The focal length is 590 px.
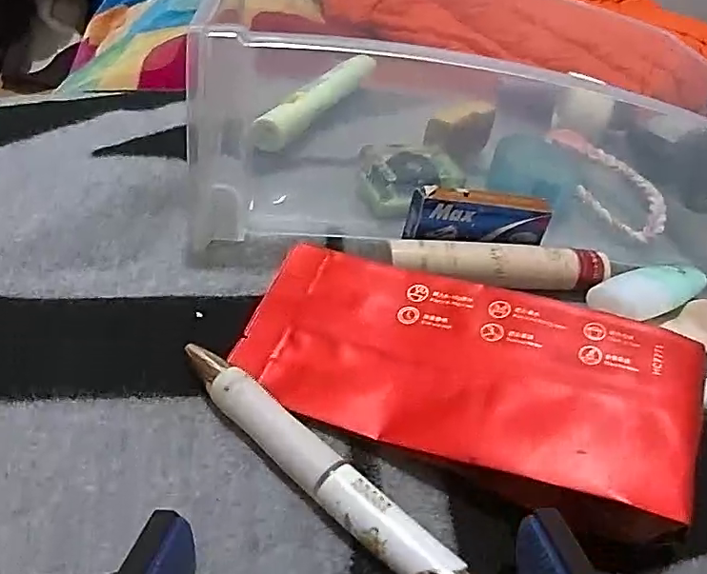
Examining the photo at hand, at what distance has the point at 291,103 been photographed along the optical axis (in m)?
0.163

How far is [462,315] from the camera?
15.5 centimetres

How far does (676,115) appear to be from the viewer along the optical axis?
0.172 m

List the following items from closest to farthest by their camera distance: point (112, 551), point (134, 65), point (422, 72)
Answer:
point (112, 551) → point (422, 72) → point (134, 65)

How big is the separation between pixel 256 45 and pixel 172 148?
0.088m

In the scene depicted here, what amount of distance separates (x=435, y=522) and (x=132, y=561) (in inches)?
2.84

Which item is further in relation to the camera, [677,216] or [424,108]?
[677,216]

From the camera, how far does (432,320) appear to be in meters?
0.156

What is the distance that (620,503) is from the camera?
116 millimetres

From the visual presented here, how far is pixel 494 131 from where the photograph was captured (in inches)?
6.97

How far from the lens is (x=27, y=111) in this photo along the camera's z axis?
9.79 inches

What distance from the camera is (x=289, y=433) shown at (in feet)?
0.432

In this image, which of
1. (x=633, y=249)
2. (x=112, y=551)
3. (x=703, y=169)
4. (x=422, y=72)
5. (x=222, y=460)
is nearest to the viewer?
(x=112, y=551)

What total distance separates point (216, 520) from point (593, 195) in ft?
0.538

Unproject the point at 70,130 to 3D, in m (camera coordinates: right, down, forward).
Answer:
(-0.126, -0.074, 0.236)

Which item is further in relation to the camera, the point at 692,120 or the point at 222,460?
the point at 692,120

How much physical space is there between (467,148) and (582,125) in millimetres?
39

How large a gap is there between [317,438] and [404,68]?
4.07 inches

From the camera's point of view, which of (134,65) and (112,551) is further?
(134,65)

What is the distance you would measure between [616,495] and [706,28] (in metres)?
0.656

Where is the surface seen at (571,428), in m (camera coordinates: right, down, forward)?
(0.052, 0.033, 0.130)

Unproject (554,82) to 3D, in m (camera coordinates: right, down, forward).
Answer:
(0.060, -0.064, 0.164)

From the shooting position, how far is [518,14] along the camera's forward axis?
0.293 m
